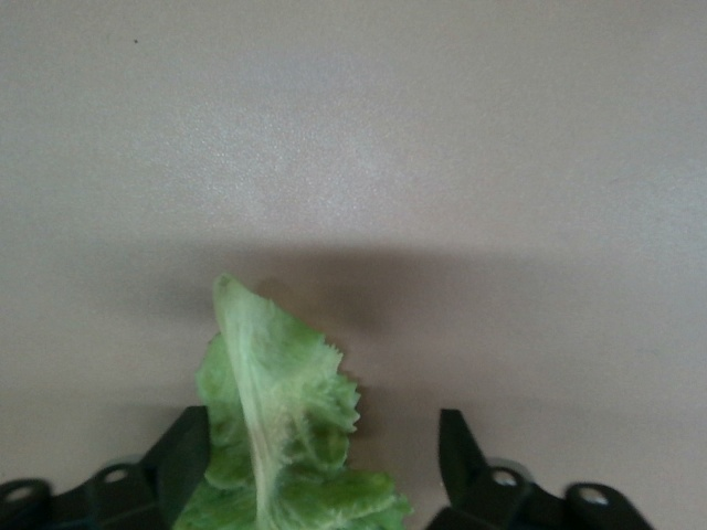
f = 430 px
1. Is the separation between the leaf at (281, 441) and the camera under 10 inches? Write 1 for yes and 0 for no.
1
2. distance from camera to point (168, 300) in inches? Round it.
6 inches.
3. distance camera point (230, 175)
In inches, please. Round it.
6 inches.
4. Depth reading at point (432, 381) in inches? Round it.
7 inches.
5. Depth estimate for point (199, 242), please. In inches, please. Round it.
6 inches.
